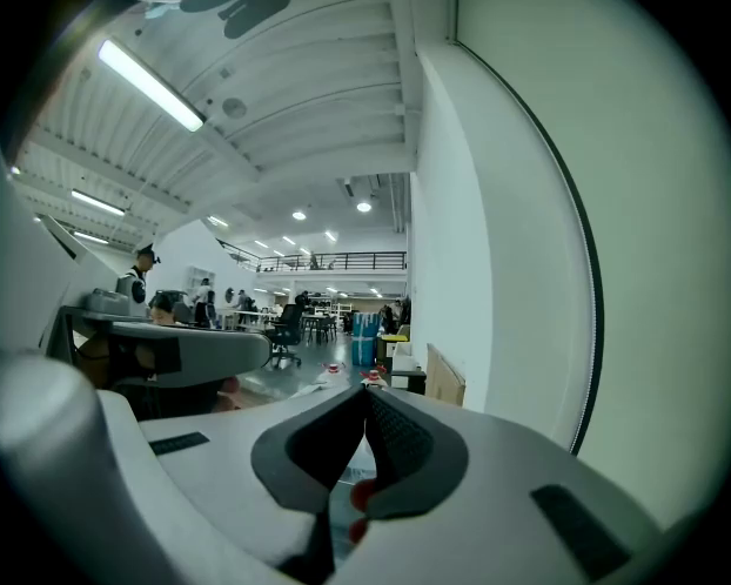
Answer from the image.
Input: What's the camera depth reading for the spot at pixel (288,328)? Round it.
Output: 9 feet
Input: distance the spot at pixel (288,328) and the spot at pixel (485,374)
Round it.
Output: 9 feet
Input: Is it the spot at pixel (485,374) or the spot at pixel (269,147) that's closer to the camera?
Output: The spot at pixel (485,374)
